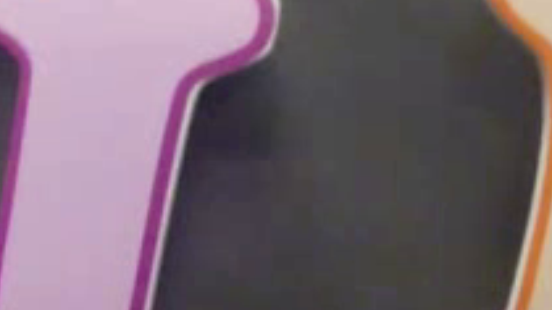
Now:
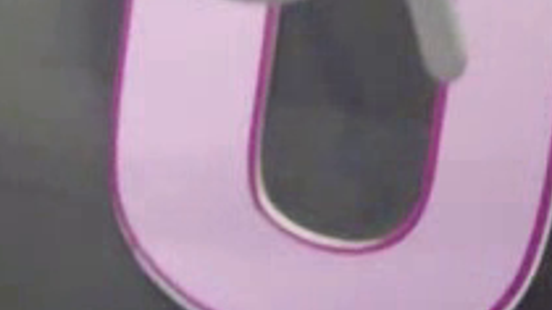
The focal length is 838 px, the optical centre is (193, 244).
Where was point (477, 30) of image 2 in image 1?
[51, 131]
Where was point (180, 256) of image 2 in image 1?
out of view
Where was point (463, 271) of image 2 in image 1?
out of view
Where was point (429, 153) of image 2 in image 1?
out of view
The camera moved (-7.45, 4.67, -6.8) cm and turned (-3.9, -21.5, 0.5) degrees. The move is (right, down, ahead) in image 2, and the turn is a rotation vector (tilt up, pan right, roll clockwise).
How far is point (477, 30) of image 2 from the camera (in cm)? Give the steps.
Match in image 1: (51, 131)
Lens distortion: too large to triangulate
Estimated depth ≈ 38.8 cm
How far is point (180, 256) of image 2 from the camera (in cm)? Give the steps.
Match in image 1: out of view, so can't triangulate
Estimated depth ≈ 49.7 cm
